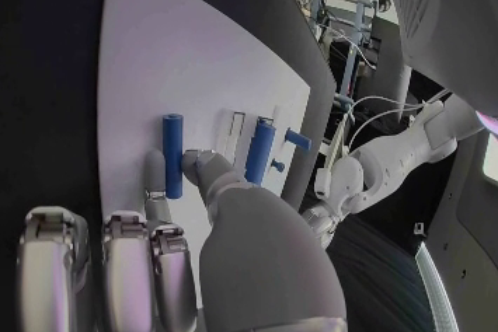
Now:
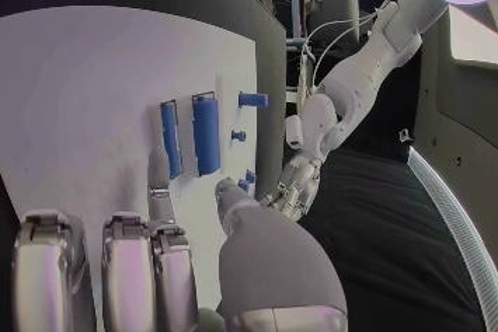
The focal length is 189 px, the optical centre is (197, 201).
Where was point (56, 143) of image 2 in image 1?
[149, 102]
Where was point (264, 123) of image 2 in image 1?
[297, 163]
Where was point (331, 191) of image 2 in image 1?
[337, 253]
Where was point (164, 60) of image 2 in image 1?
[243, 75]
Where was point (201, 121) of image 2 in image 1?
[258, 140]
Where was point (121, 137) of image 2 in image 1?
[196, 124]
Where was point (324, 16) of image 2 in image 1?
[374, 84]
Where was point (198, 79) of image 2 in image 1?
[260, 102]
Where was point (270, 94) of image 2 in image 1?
[312, 140]
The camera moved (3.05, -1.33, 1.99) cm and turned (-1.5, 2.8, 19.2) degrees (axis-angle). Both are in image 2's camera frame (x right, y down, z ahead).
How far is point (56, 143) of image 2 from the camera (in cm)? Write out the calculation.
Match in image 1: (149, 102)
Lens distortion: too large to triangulate
Depth ≈ 9.2 cm
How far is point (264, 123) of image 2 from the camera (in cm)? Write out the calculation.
Match in image 1: (297, 163)
Lens distortion: too large to triangulate
Depth ≈ 42.6 cm
